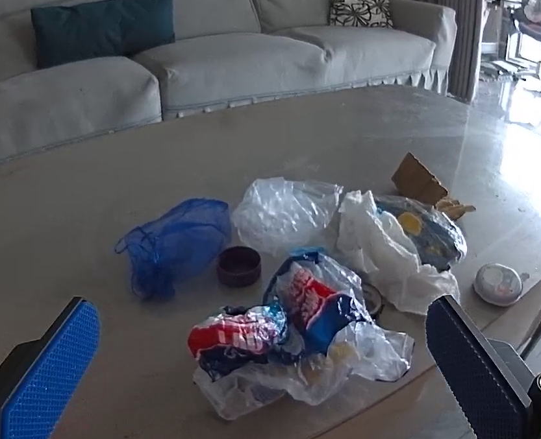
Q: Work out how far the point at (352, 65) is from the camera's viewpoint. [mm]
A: 1636 millimetres
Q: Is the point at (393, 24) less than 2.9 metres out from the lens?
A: yes
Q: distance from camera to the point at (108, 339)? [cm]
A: 32.4 centimetres
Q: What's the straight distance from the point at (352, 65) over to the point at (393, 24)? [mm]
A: 669 millimetres
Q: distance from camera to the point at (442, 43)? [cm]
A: 186.2 centimetres
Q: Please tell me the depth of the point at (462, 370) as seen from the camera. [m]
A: 0.085 metres
